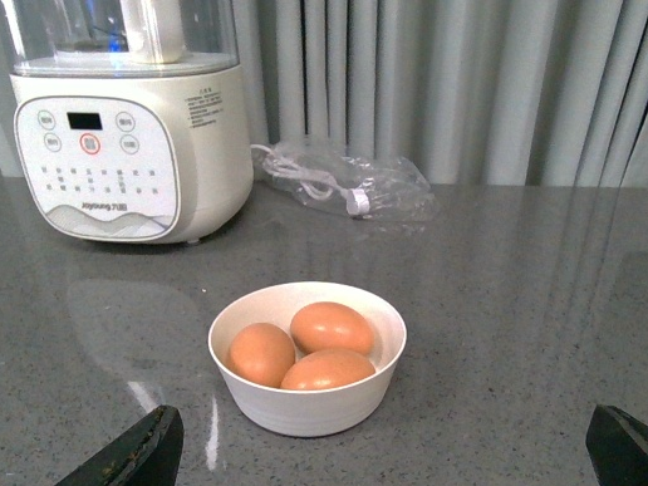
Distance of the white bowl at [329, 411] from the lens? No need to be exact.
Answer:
27cm.
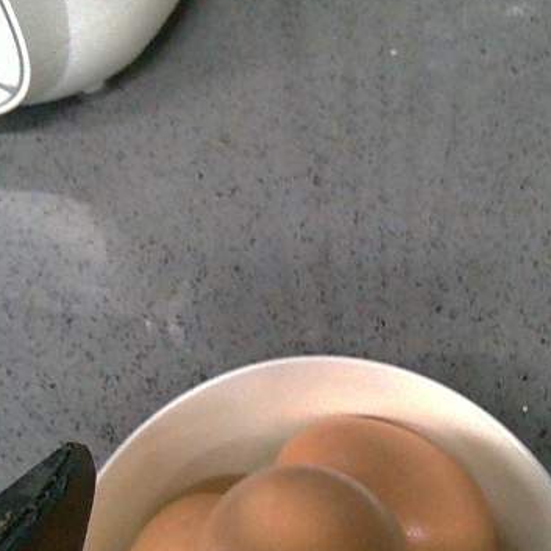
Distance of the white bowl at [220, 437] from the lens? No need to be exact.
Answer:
16cm.
